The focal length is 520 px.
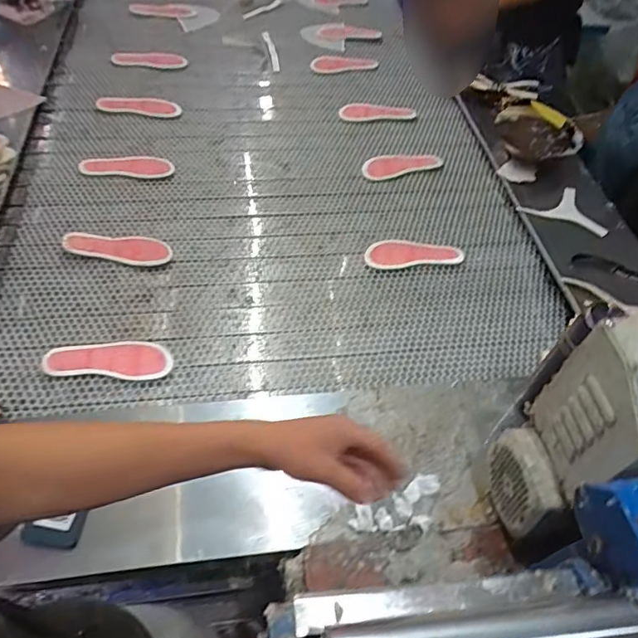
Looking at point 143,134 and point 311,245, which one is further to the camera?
point 143,134

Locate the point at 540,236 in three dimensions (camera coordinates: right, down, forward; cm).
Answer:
(52.3, -19.6, 122.2)

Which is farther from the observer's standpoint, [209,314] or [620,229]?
[620,229]

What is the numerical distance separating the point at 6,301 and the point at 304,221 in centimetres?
62.8

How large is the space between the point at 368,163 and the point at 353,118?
176 mm

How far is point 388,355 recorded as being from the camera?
1007 millimetres

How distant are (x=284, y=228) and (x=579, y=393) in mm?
748

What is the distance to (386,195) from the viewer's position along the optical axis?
4.106 feet

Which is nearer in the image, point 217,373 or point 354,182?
point 217,373

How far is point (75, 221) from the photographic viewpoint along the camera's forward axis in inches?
44.76

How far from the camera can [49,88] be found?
1.28m

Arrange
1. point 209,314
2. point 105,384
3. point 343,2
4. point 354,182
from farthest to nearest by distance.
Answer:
point 343,2 > point 354,182 > point 209,314 > point 105,384

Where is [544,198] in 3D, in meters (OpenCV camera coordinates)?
(0.554, -0.295, 1.271)

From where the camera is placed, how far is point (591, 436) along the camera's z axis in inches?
22.94

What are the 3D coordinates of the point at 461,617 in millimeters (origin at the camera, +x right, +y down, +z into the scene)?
(112, 234, 403)

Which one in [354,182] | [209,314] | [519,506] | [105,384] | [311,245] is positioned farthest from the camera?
[354,182]

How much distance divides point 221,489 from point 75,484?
0.38 meters

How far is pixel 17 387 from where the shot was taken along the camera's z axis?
89.5cm

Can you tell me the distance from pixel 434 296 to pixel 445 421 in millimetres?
311

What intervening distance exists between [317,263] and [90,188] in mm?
571

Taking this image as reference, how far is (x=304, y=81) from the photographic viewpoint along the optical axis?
1398 millimetres

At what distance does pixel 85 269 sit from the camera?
42.11 inches

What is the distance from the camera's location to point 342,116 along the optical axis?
1.39 meters
